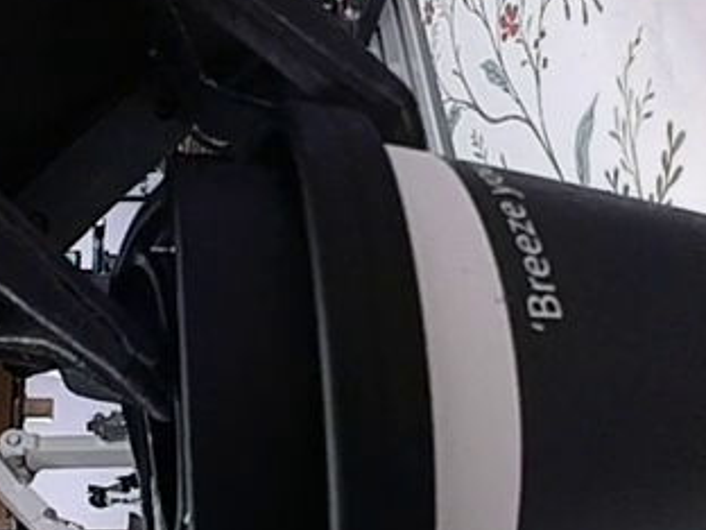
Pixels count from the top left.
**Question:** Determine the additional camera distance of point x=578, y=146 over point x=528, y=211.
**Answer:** About 5.7 in.

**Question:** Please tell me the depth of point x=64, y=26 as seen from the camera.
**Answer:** About 5.4 in.

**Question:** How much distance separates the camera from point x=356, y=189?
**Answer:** About 3.1 in.

